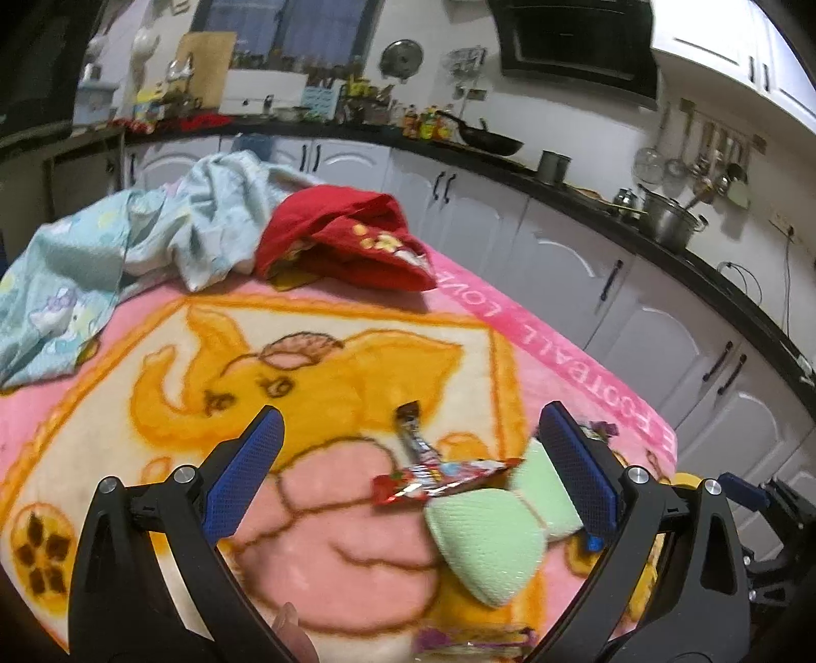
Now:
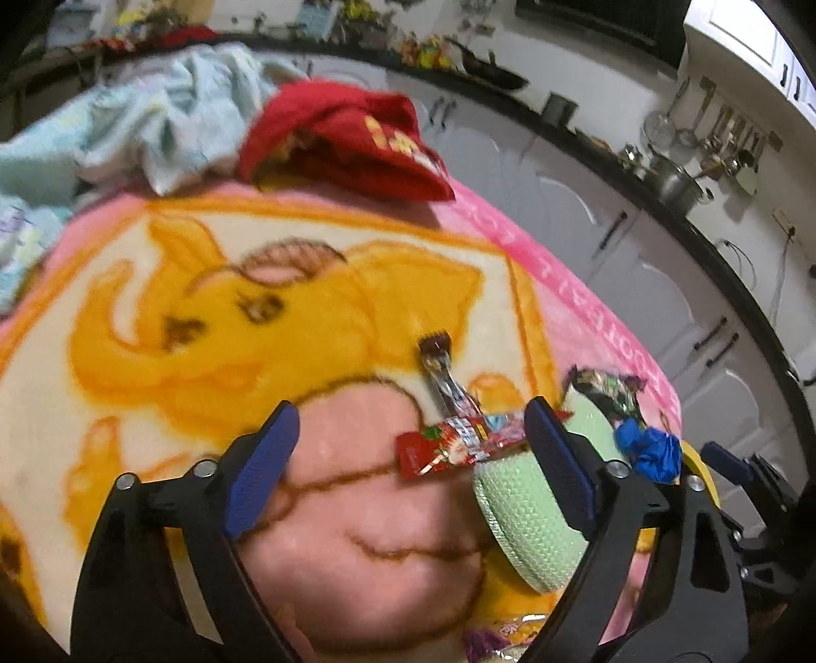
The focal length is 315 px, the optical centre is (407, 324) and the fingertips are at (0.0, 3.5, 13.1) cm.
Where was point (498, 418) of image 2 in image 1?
[452, 465]
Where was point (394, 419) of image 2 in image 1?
[373, 466]
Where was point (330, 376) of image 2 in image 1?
[326, 436]
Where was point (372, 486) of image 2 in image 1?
[352, 513]
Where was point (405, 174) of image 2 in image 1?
[392, 268]
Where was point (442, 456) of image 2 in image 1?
[402, 491]
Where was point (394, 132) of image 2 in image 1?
[380, 233]
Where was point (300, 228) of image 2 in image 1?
[308, 321]
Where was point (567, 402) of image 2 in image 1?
[526, 451]
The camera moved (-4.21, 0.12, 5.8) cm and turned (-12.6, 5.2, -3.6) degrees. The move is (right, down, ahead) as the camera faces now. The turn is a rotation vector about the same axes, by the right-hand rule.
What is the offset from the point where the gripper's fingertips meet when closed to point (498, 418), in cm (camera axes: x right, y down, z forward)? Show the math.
Match in image 1: (452, 465)
Lens distortion: small
With the camera's turn undone = (452, 465) rotated by (12.6, -5.2, 3.6) degrees = (415, 389)
Shift in x = 415 - 498 = -83 px
Pixels from centre = 415 - 407 = 8 px
Depth = (focal length * move right - pixels from centre * move ahead) / shift = (315 * (-4.21) - 8 * 5.8) / (-83) = (-1326.15 - 46.4) / (-83) = -1372.55 / (-83) = 16.5 cm
Right of the camera ≈ 5.1 cm
Down from the camera ≈ 5.3 cm
From the fingertips = (right, down, depth) - fingertips = (5.1, 5.3, 16.5) - (0.0, 3.5, 13.1) = (5.1, 1.8, 3.4) cm
If I closed now, would that point be between the fingertips? no
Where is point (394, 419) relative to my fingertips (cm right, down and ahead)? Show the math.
Match in image 1: (373, 466)
Lens distortion: too large to triangulate
Depth ≈ 16.5 cm
Right of the camera ≈ -0.7 cm
Down from the camera ≈ 5.2 cm
From the fingertips = (right, down, depth) - fingertips = (-0.7, 5.2, 16.5) - (0.0, 3.5, 13.1) = (-0.7, 1.7, 3.4) cm
If I closed now, would that point be between the fingertips? no
